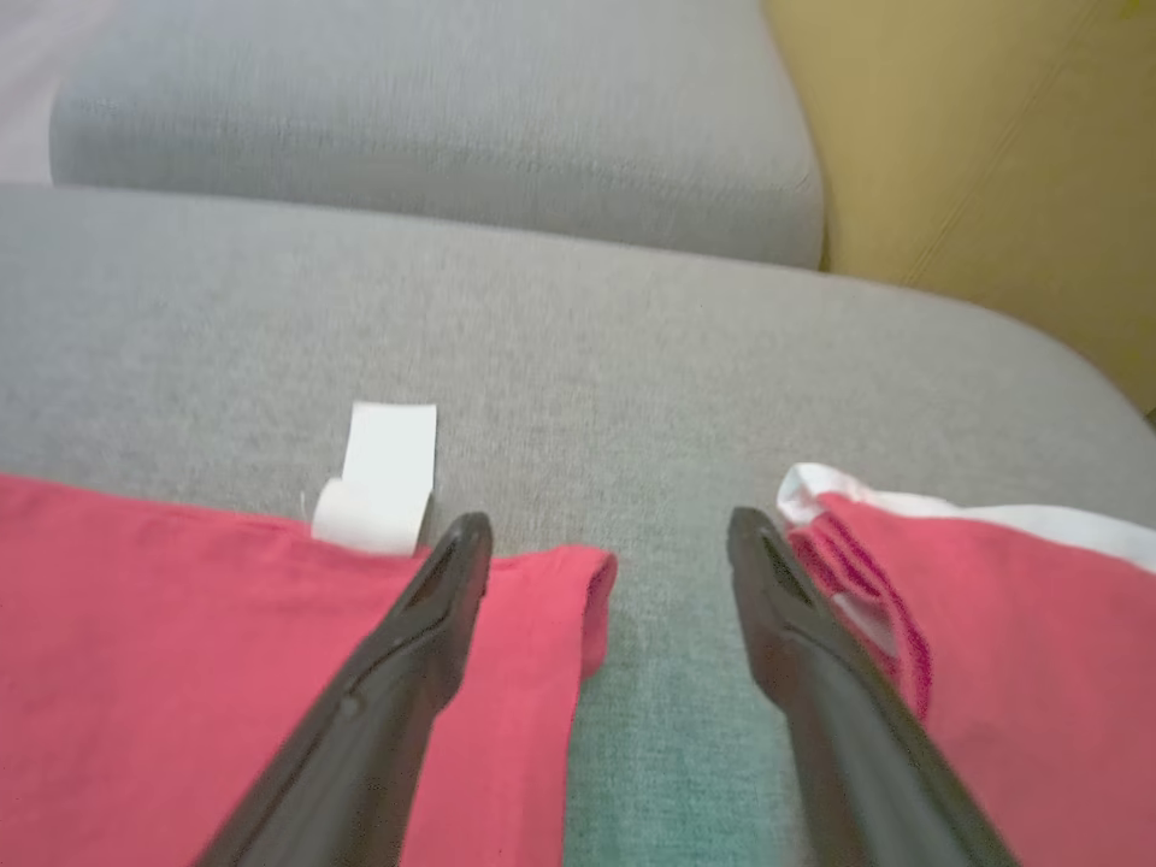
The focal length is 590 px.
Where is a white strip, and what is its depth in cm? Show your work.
Pixel: (384, 476)
Opposite edges: (343, 462), (432, 487)
Span in pixels = sqrt((432 - 343)^2 + (487 - 462)^2) = 92 px
Actual span ≈ 2.7 cm
Distance from the camera = focal length * actual span / span in pixels = 590 * 2.7 / 92 = 17.3 cm
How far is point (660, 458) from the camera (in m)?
0.190
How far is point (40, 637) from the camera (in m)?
0.126
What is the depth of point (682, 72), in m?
0.415
